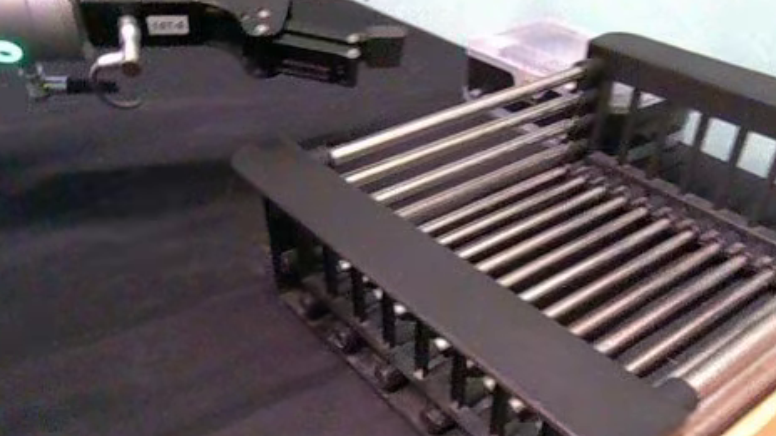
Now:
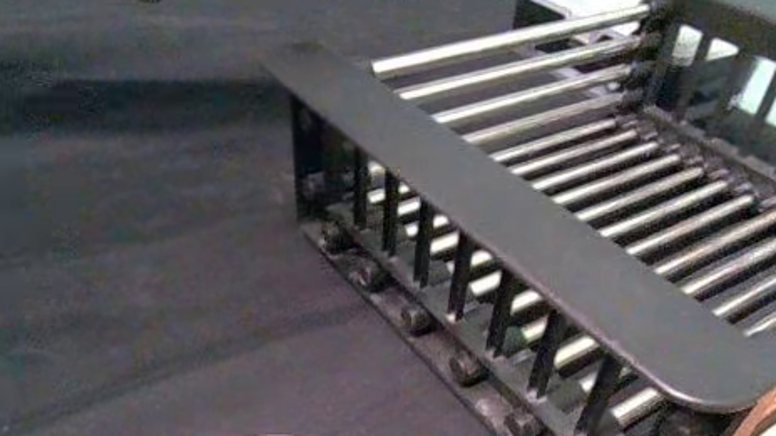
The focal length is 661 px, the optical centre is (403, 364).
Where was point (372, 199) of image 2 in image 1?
[341, 267]
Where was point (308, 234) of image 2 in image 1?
[288, 303]
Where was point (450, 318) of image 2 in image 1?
[418, 374]
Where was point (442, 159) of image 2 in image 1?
[392, 244]
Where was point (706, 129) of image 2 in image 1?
[647, 170]
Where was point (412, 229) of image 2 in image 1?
[378, 293]
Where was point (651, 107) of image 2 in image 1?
[596, 154]
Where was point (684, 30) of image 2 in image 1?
[617, 86]
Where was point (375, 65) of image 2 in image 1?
[334, 153]
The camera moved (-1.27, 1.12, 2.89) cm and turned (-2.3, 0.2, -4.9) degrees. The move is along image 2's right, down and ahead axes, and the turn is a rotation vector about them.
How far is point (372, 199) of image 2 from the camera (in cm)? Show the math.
Match in image 1: (341, 267)
Lens distortion: small
With the camera's turn undone = (341, 267) rotated by (2.3, -0.2, 4.9) degrees = (348, 235)
Shift in y = 235 - 199 = 36 px
Pixels from centre = 235 - 364 = -129 px
Depth = (focal length × move down - pixels from centre × move ahead) / shift = (661 × 1.12 - (-129) × 2.89) / 36 = (740.32 - (-372.81)) / 36 = 1113.13 / 36 = 30.9 cm
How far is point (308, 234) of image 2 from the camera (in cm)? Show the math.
Match in image 1: (288, 303)
Lens distortion: small
With the camera's turn undone = (288, 303) rotated by (2.3, -0.2, 4.9) degrees = (292, 266)
Shift in y = 266 - 234 = 32 px
Pixels from centre = 266 - 364 = -98 px
Depth = (focal length × move down - pixels from centre × move ahead) / shift = (661 × 1.12 - (-98) × 2.89) / 32 = (740.32 - (-283.22)) / 32 = 1023.54 / 32 = 32.0 cm
